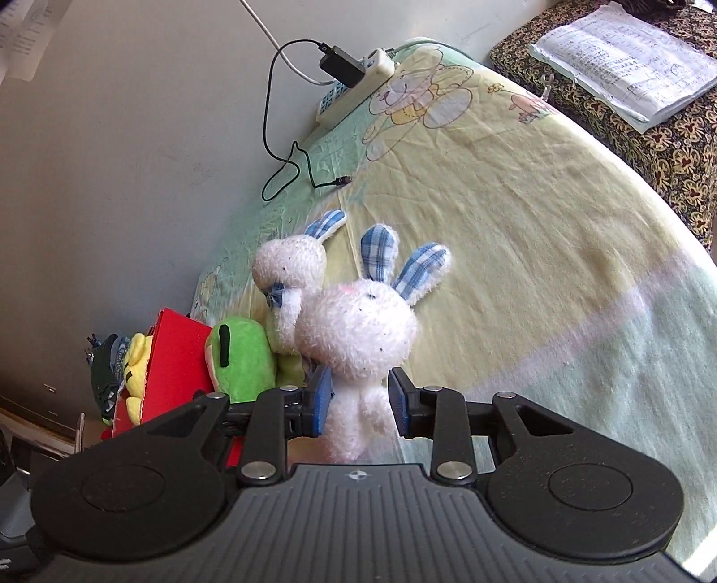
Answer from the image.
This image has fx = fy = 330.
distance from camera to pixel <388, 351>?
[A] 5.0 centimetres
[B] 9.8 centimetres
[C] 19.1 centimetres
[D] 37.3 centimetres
[C]
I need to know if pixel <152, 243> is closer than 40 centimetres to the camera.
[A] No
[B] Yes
[A]
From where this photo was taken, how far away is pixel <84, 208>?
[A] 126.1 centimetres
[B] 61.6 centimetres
[B]
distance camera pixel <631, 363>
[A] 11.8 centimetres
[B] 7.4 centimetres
[A]
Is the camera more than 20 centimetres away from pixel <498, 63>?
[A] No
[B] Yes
[B]
